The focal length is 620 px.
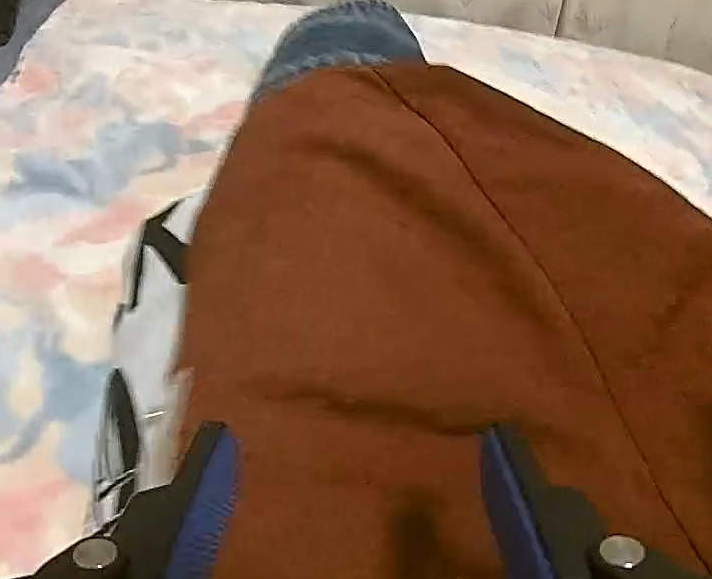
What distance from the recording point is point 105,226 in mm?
504

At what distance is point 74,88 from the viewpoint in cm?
66.1

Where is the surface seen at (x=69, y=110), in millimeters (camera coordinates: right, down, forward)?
(-329, -203, 628)

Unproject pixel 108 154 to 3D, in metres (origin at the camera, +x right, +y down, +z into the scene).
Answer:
(-0.251, -0.136, 0.575)

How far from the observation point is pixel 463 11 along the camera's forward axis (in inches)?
44.45

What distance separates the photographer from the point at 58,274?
460 mm

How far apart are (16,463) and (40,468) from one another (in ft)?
0.06

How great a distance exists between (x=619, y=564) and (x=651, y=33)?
4.369ft

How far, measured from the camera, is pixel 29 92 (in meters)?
0.64

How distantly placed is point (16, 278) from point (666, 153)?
80.3 cm

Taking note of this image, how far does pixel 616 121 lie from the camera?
32.01 inches

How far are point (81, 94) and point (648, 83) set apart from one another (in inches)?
35.09

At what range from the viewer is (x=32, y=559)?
0.31m

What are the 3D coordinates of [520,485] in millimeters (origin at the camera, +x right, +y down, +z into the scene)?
(28, 33, 97)

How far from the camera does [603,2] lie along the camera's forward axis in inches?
42.48

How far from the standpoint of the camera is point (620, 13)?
1.09m
